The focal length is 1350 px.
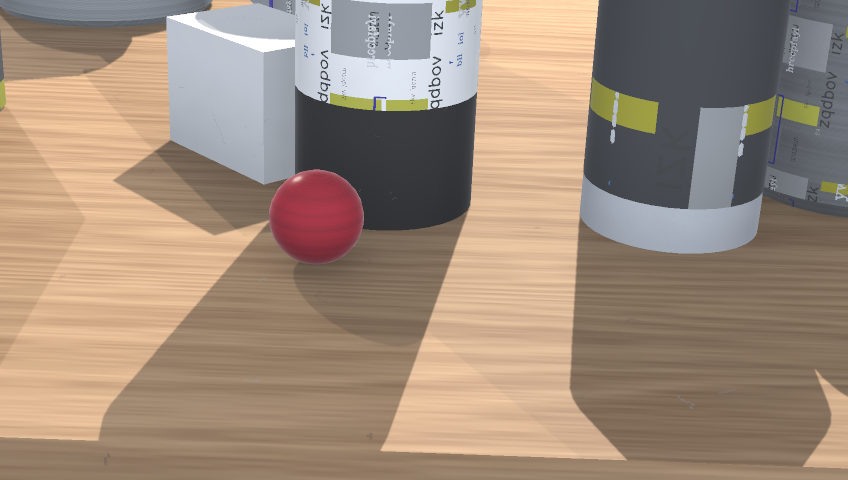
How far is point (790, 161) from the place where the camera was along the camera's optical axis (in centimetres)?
45.8

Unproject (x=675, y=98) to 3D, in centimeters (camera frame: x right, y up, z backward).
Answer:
(7.6, 4.3, -40.8)

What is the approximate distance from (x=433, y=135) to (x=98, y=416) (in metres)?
0.152

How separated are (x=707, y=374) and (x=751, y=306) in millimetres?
48

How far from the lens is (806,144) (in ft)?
1.485

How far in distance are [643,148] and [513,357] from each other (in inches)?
3.76

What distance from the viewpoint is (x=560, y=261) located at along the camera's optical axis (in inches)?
16.41

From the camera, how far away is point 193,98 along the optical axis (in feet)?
1.603

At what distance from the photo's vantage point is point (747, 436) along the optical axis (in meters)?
0.324

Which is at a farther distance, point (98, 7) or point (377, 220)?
point (98, 7)

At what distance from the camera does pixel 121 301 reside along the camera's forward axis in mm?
378

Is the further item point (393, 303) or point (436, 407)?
point (393, 303)

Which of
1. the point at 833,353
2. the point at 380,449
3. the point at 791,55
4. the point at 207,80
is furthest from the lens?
the point at 207,80

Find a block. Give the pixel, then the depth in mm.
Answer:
(235, 88), 467 mm

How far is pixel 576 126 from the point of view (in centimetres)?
54.4

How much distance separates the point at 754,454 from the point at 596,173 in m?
0.140

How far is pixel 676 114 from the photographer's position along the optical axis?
41.0 centimetres

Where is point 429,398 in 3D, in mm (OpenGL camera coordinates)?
(1, -39, -335)
